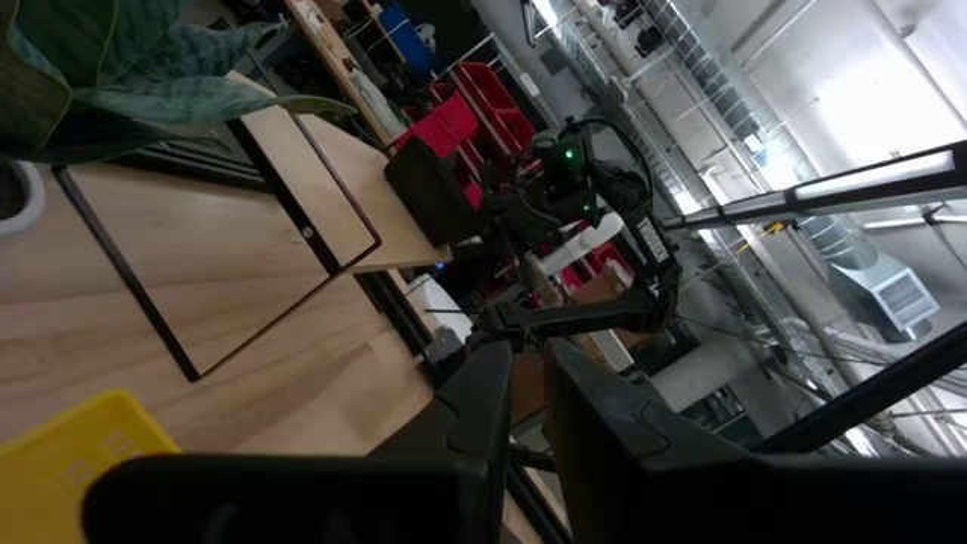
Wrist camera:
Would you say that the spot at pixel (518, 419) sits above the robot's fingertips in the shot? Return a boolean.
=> false
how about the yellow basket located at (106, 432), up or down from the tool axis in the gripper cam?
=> down
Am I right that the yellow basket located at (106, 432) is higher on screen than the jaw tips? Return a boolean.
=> false
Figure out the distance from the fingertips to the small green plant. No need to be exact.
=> approximately 224 mm
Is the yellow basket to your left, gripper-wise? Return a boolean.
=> true
